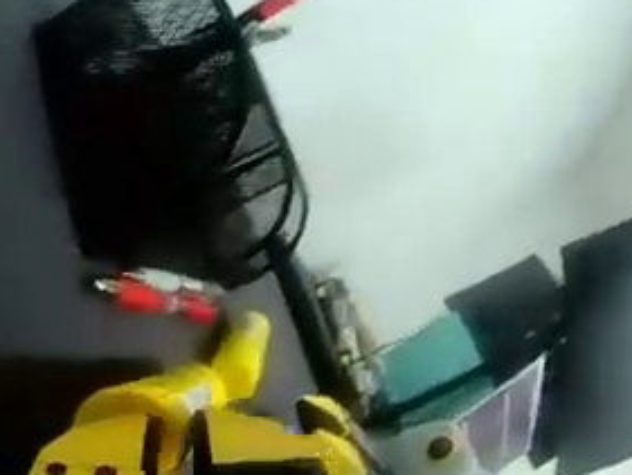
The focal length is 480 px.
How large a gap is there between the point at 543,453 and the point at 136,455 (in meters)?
1.160

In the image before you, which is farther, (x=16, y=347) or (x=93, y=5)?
(x=93, y=5)

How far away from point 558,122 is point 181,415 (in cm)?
188.0

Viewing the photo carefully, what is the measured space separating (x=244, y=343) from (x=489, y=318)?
3.629 feet

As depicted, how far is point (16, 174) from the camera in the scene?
0.144 m

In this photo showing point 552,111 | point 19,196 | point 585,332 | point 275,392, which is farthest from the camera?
point 552,111

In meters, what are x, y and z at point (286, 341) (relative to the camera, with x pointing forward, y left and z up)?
(0.618, 0.035, -0.136)

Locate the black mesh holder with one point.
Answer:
(158, 122)

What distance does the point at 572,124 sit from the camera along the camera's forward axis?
1.727m

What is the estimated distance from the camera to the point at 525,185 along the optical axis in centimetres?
212.7

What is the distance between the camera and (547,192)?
2437 millimetres

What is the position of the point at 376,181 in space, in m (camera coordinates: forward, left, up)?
(1.374, -0.179, 0.159)

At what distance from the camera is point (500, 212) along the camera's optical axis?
2344 mm

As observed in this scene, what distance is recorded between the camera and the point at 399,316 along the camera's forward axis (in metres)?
2.711

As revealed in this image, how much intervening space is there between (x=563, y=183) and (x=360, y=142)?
181.9 centimetres

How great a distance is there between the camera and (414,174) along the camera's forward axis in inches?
56.83

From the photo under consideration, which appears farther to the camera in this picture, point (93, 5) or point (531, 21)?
point (531, 21)

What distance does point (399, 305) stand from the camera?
273.5 cm
